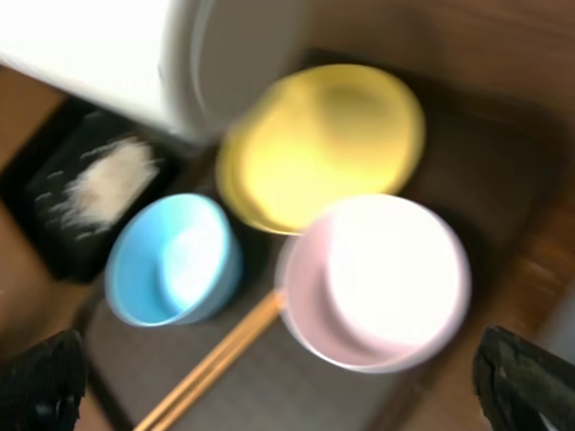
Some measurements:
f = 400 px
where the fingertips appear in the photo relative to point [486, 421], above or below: above
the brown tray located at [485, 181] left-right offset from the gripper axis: right by 0.161 m
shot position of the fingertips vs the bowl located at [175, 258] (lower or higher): lower
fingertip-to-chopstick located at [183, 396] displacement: left by 0.075 m, then down by 0.199 m, then forward by 0.164 m
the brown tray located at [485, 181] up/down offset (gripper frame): down by 0.029 m
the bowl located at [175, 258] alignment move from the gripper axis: left by 0.099 m, then down by 0.129 m
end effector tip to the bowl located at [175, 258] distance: 0.315 m
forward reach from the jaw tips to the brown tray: 0.217 m
